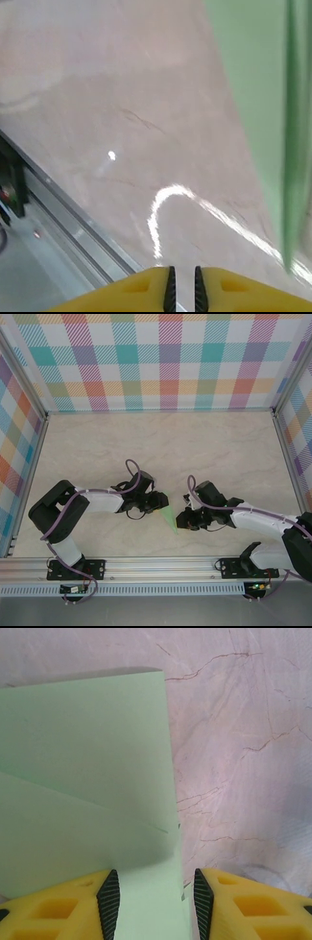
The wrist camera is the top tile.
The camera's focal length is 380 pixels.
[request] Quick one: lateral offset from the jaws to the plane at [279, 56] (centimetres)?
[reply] Right by 2.9 centimetres.
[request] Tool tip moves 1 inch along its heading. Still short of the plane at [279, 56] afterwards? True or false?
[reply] True.
